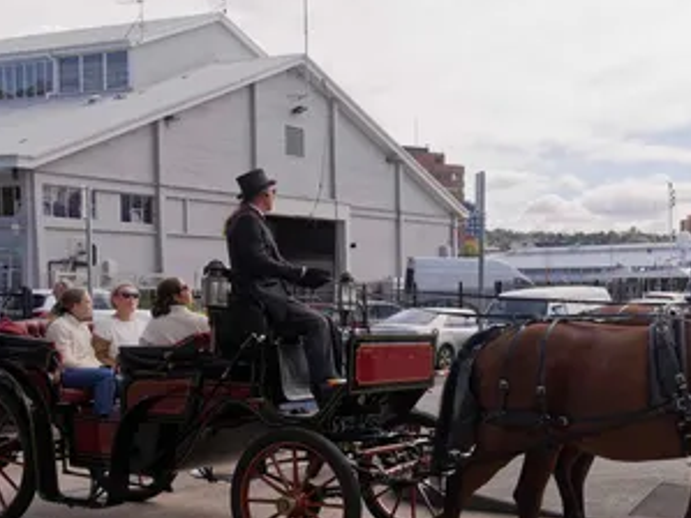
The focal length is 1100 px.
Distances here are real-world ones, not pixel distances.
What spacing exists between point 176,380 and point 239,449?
0.70 metres

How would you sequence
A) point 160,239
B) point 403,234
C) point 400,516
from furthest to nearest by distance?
1. point 403,234
2. point 160,239
3. point 400,516

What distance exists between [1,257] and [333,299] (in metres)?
26.2

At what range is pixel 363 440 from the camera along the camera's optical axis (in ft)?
23.2

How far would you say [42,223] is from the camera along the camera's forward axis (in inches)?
1249

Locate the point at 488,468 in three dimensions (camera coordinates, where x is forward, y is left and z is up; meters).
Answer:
(6.53, -0.86, -1.26)

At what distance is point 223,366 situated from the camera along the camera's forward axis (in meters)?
7.31

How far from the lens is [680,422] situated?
18.9 feet

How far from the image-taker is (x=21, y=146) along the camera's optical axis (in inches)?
1262

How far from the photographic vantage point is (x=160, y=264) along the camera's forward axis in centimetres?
3571

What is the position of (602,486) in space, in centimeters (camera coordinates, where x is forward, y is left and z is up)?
(907, -217, -193)

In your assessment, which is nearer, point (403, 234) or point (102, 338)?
point (102, 338)

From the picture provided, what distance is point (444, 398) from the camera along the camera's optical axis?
6795 millimetres

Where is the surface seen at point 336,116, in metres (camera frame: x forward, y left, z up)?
(42.72, 0.31, 5.39)

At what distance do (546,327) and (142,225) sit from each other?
29841 mm

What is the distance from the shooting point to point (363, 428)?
7.16m

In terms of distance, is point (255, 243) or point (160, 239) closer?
point (255, 243)

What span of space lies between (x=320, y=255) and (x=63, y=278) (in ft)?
45.6

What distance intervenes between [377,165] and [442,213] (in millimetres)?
4966

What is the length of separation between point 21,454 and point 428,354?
3124 millimetres

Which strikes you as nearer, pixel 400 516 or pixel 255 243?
pixel 255 243

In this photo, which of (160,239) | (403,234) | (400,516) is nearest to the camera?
(400,516)

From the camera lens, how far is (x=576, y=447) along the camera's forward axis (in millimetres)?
6491
